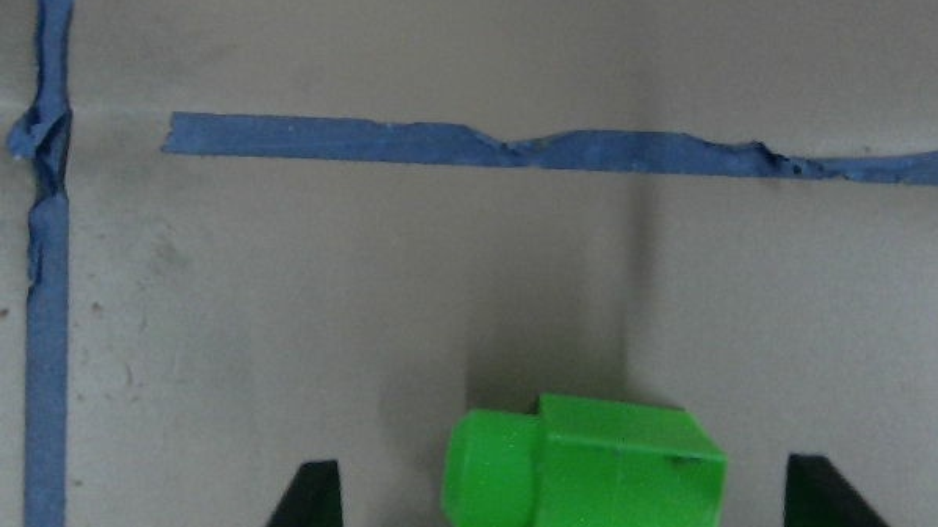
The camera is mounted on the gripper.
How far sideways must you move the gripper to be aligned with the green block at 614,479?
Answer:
From here, 11 mm right.
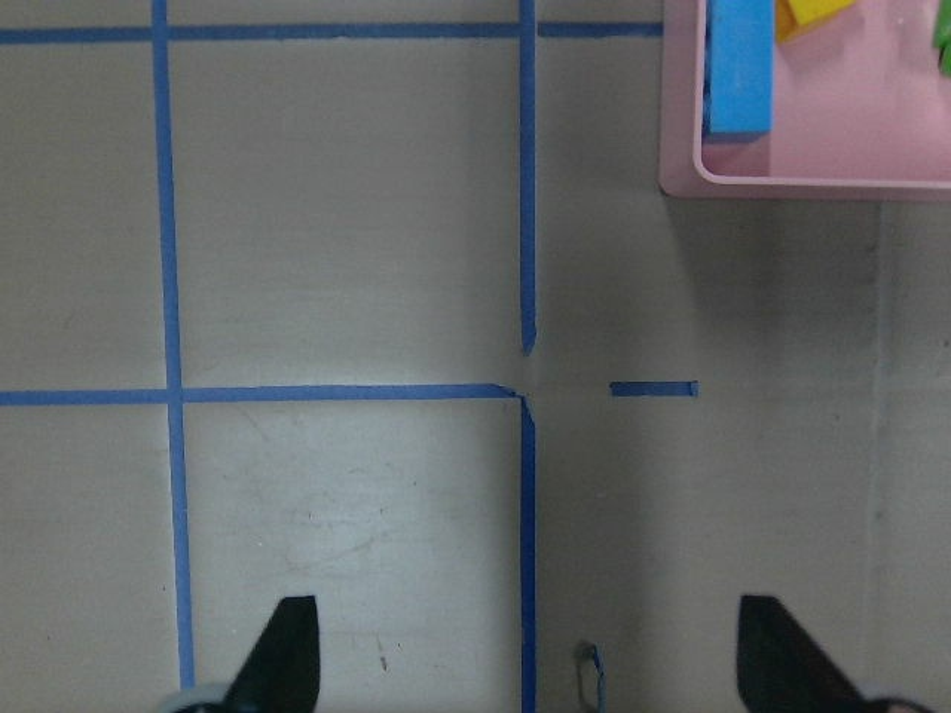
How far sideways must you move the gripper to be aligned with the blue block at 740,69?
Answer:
From here, 145 mm right.
